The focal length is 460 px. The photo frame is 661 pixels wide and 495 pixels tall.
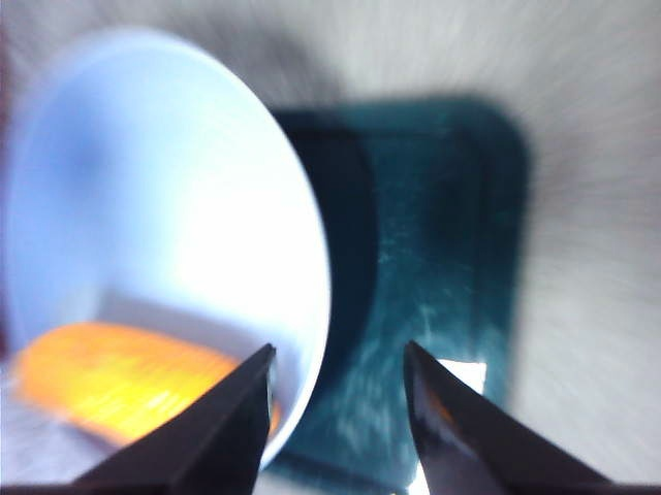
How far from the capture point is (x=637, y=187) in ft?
0.473

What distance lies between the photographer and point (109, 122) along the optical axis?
22.5 cm

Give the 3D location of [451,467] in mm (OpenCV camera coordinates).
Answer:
(21, 41, 85)

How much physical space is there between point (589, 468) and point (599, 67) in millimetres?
126

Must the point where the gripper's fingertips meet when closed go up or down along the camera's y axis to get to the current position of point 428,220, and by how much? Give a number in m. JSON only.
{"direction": "up", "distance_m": 0.039}

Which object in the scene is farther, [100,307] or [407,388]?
[100,307]

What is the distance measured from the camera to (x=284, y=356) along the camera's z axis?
196 millimetres

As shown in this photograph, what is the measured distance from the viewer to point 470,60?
6.41 inches

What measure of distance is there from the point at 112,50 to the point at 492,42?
0.488ft

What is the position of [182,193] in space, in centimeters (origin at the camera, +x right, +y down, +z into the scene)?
(-7.5, -2.5, 22.3)

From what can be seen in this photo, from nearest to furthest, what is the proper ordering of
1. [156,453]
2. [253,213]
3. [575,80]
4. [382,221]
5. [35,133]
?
[156,453]
[575,80]
[382,221]
[253,213]
[35,133]

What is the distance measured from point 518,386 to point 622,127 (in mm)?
91

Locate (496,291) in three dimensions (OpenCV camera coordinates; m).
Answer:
(0.055, 0.016, 0.163)

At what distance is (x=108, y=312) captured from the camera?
0.247 metres

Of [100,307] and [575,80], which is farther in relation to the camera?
[100,307]

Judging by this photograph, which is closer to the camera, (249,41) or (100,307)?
(249,41)

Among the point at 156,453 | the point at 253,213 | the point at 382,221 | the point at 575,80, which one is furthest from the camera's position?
the point at 253,213

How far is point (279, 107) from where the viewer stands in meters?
0.199

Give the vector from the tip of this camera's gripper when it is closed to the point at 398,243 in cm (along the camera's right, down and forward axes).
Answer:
(2.2, -3.0, 5.5)

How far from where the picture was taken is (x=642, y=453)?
0.149 meters

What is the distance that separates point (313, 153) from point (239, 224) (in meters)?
0.048

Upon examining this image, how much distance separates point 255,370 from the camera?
104mm

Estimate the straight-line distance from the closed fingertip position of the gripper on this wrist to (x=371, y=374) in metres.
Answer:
0.070

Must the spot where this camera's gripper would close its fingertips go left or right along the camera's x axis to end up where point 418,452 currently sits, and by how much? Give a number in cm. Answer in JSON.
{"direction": "right", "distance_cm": 1.7}

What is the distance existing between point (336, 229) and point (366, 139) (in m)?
0.038

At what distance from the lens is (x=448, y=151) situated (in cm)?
16.7

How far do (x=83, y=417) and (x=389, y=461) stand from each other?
0.131 meters
